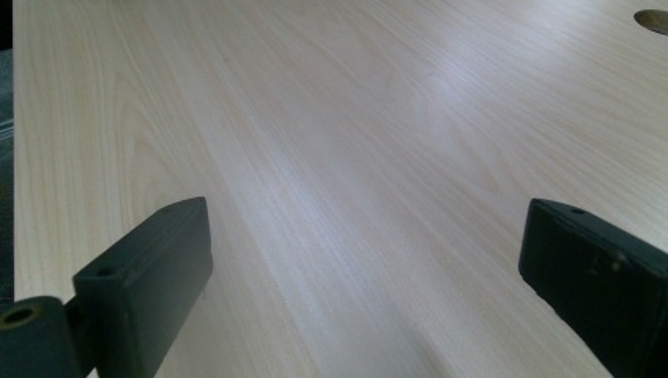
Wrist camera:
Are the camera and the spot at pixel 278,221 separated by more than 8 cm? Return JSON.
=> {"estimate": true}
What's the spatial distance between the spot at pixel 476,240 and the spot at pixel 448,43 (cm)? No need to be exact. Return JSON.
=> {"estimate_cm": 19}
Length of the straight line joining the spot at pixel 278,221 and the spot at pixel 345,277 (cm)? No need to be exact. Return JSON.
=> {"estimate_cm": 5}
